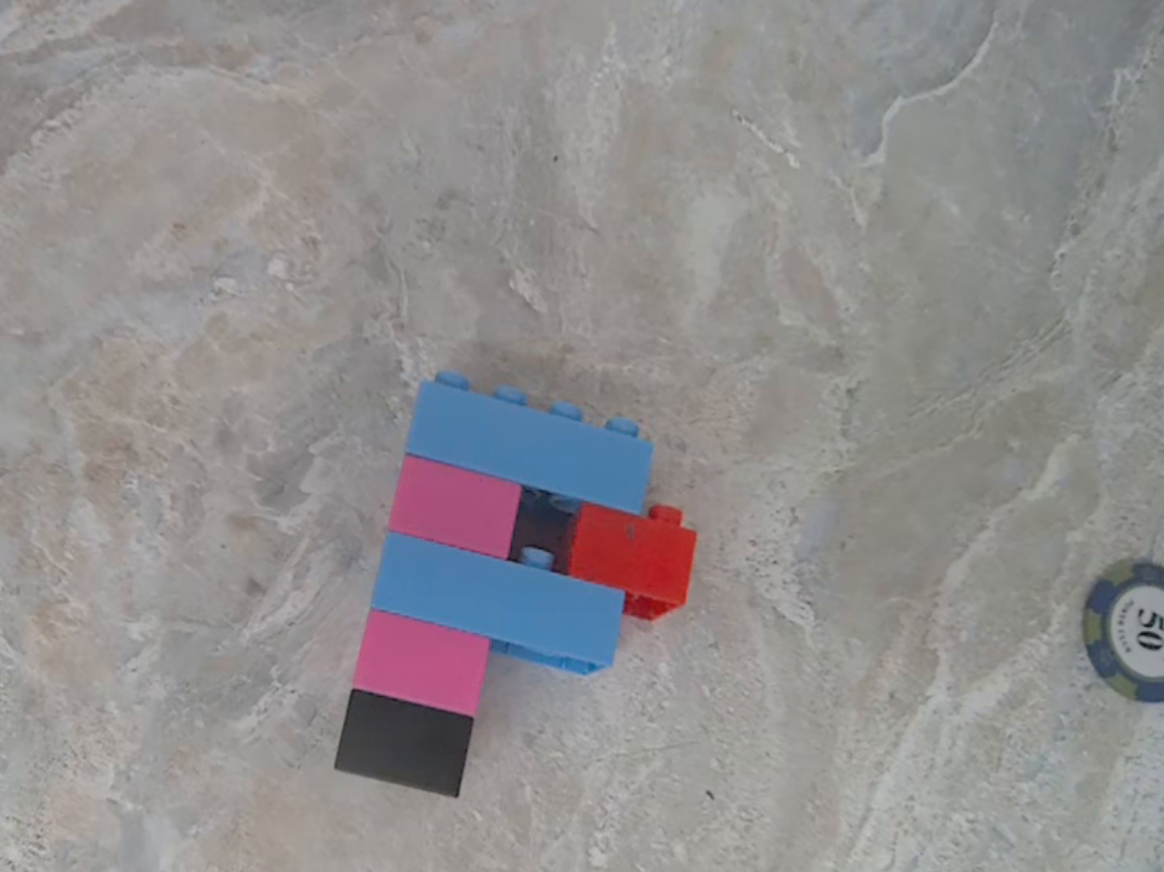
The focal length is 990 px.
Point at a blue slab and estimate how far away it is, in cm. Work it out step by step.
Position in the image: (537, 611)
Edge pixels: (377, 572), (617, 634)
Size in pixels = √((617 - 377)² + (634 - 572)²) = 248 px
Physical size ≈ 6.4 cm
Depth = focal length × physical size / size in pixels = 990 × 6.4 / 248 = 25.5 cm
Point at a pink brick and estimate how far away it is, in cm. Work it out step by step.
Position in the image: (420, 659)
Edge pixels: (361, 647), (483, 678)
Size in pixels = √((483 - 361)² + (678 - 647)²) = 126 px
Physical size ≈ 3.2 cm
Depth = focal length × physical size / size in pixels = 990 × 3.2 / 126 = 25.1 cm
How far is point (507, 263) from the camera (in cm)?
30.1
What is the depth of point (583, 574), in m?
0.258
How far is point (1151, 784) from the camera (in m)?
0.299
